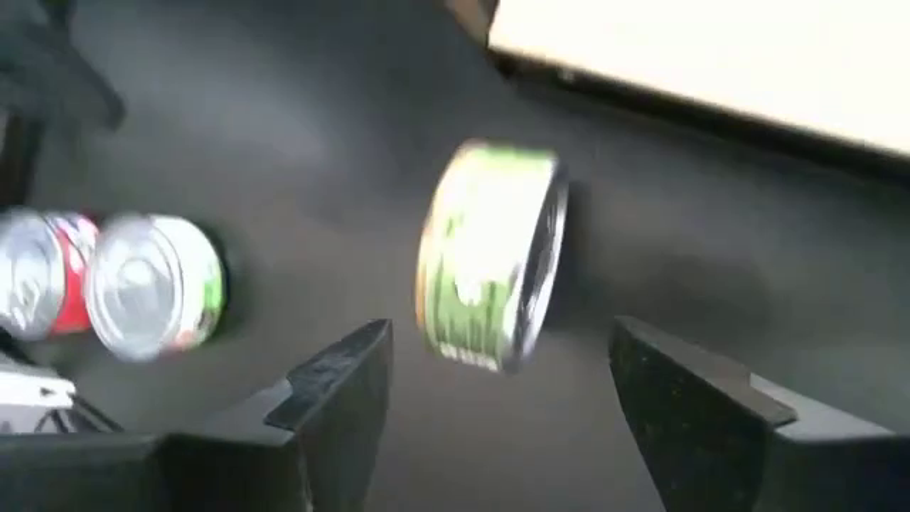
<question>How far do the fingertips need to slide left or right to match up with the silver lid at x=33, y=272 (cm)?</question>
<answer>Left: 29.5 cm</answer>
<question>Is the green-labelled tin at x=488, y=260 or the red can at x=46, y=239 nearer my end effector?</question>
<answer>The green-labelled tin</answer>
<question>would 29 cm of forward travel leave the gripper short of the silver lid at x=33, y=272</question>
<answer>No</answer>
